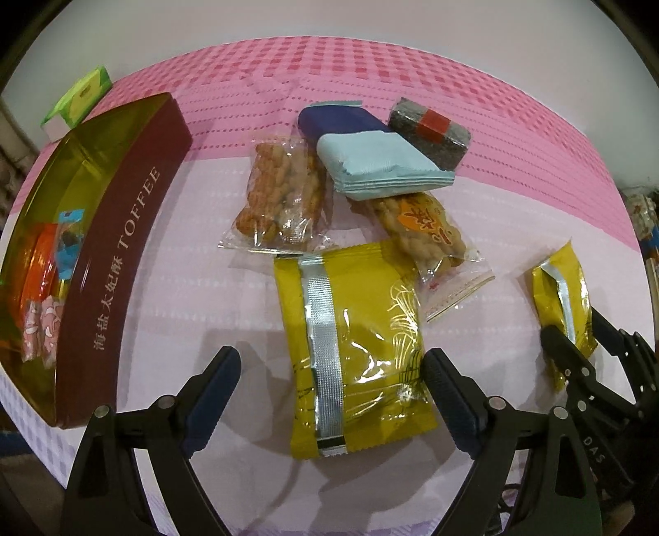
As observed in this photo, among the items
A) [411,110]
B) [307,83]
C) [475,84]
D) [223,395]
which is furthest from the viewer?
[475,84]

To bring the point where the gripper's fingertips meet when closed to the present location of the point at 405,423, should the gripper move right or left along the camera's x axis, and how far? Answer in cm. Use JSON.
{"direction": "right", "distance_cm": 3.4}

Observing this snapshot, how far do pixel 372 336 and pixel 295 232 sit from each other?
0.058 meters

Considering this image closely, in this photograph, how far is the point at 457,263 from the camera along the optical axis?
11.3cm

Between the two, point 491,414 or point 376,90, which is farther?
point 376,90

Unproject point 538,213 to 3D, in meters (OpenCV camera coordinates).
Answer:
(0.185, -0.059, 0.164)

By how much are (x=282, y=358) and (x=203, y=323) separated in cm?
4.7

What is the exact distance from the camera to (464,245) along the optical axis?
0.121m

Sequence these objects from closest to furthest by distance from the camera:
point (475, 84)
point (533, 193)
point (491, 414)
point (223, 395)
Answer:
point (491, 414)
point (223, 395)
point (533, 193)
point (475, 84)

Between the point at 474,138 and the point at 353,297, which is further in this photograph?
the point at 474,138

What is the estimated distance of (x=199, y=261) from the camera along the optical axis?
13.4cm

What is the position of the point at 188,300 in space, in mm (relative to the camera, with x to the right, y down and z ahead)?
(-80, 12, 126)

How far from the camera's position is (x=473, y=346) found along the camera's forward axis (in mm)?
126

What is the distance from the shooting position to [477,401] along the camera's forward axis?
6.7 cm

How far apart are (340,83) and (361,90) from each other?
2.3cm

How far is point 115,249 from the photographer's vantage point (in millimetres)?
106

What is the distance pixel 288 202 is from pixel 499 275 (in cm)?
13.9

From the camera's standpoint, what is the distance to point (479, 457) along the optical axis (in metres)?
0.046

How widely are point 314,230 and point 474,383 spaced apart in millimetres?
97

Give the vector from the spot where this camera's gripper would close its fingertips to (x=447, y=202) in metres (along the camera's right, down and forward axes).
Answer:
(0.081, -0.088, 0.025)

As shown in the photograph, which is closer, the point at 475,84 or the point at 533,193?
the point at 533,193

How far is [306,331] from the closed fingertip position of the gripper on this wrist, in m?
0.035

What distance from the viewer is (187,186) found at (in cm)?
15.1

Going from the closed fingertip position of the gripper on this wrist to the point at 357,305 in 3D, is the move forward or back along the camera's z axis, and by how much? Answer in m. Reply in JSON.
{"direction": "back", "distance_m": 0.024}

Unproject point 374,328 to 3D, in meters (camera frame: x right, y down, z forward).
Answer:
(0.019, 0.021, 0.104)

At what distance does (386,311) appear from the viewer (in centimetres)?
10.7

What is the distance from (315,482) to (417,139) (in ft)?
0.708
